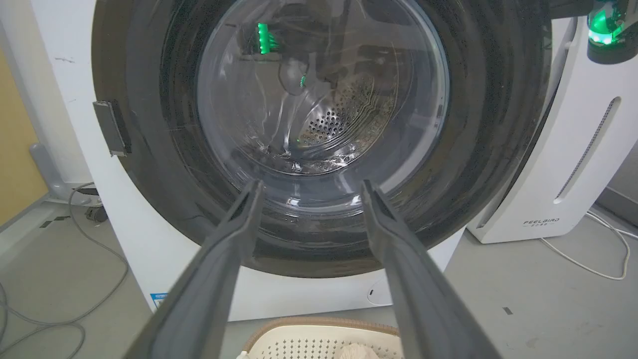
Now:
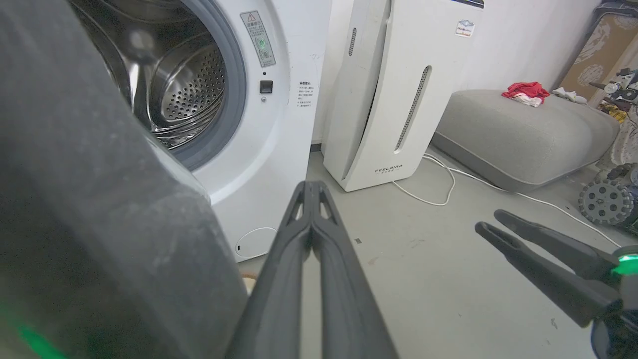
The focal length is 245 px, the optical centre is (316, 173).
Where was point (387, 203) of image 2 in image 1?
[538, 265]
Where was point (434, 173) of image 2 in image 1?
[600, 235]
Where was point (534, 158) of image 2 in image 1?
out of view
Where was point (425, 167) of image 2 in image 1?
[587, 226]
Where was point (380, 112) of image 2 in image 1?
[546, 151]
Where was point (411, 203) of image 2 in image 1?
[573, 271]
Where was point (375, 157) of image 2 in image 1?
[529, 205]
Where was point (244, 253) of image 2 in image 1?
[374, 299]
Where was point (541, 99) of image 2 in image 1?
out of view
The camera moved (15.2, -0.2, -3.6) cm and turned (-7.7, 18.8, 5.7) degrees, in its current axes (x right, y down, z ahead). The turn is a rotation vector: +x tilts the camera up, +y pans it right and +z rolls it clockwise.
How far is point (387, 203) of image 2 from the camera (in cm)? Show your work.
Same point in image 1: (538, 265)
Lens distortion: too large to triangulate
Estimated depth: about 97.0 cm
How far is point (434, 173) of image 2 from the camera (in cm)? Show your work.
Same point in image 1: (600, 235)
Lens distortion: too large to triangulate
Estimated depth: about 118.6 cm
